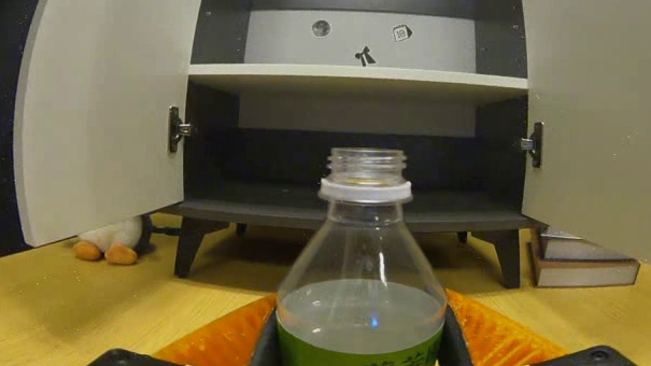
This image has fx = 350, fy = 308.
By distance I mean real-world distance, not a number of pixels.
(1) Estimate the distance that separates the spot at pixel (475, 170) and the spot at pixel (268, 350). Roughly is fine.
Solution: 60 centimetres.
(2) How distant is the grey cabinet at pixel (363, 71) from the spot at pixel (553, 187)? Roughly is fine.
Solution: 28 centimetres.
(3) Quick one: the spot at pixel (520, 37) or the spot at pixel (439, 121), which is farther out from the camera?
Solution: The spot at pixel (439, 121).
(4) Tell me: the spot at pixel (373, 106) or the spot at pixel (520, 41), which is nearer the camera?
Solution: The spot at pixel (520, 41).
(5) does the grey cabinet at pixel (363, 71) sit further than 30 centimetres away from the lens
Solution: Yes.
(6) Say whether the spot at pixel (475, 170) is located less than 27 centimetres from the camera that shot this.
Solution: No.
